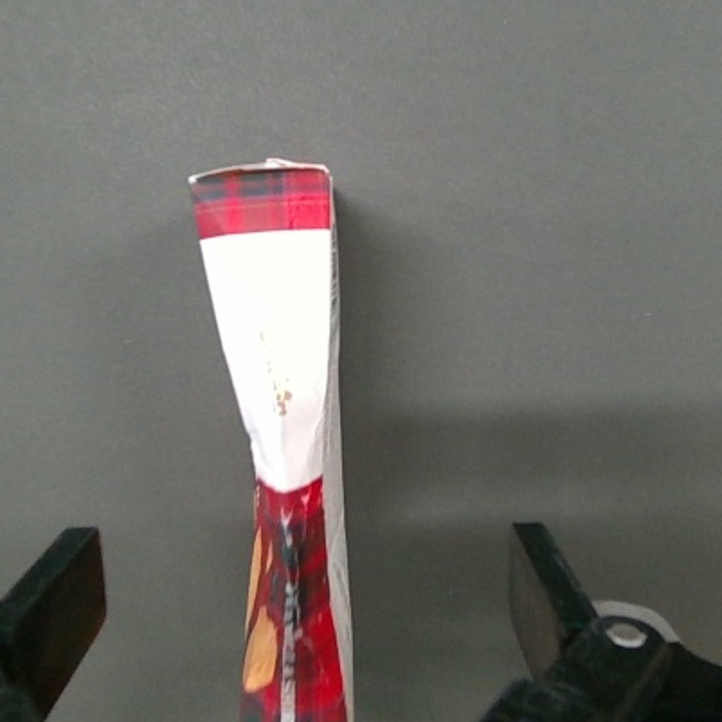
Please estimate how far the box at x=285, y=407 lies ahead of the gripper tips along its pointing axis. Answer in centimetres.
=> 3.5 centimeters
how far is the box at x=285, y=407 off the gripper centerline, left or right? Answer in centimetres.
=> left by 0.6 centimeters
In the tool frame, what's the up-or-down component of the offset to the box at x=285, y=407 from the tool axis? Answer in centimetres.
=> up by 1.9 centimeters
